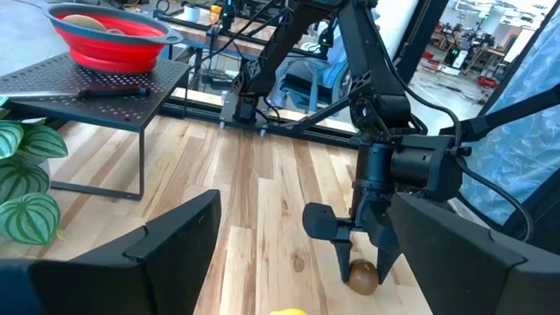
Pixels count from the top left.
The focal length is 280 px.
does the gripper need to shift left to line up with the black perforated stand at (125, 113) Yes
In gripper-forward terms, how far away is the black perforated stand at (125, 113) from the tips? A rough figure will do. 0.31 m
